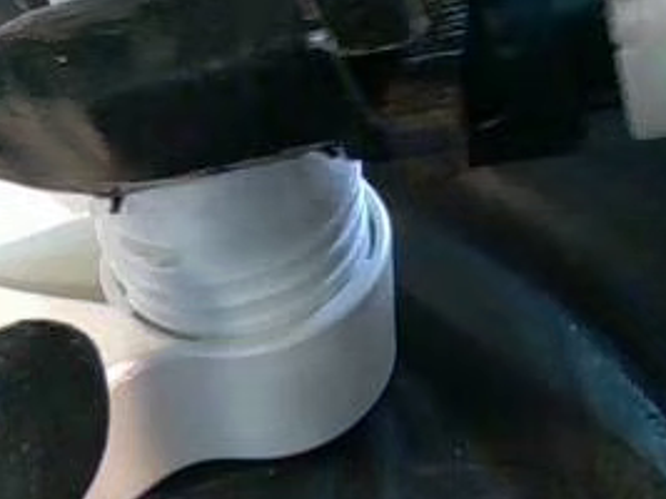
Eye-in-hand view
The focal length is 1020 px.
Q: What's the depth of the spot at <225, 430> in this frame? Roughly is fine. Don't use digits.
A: Seven inches.
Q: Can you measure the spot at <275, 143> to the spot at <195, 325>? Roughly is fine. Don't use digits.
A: Two inches.
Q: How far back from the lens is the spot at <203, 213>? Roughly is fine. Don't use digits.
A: Six inches.
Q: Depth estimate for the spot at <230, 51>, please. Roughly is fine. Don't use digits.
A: Four inches.
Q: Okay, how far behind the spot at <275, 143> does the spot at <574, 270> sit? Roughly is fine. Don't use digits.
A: Three inches.
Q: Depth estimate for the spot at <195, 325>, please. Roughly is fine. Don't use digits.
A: Six inches.
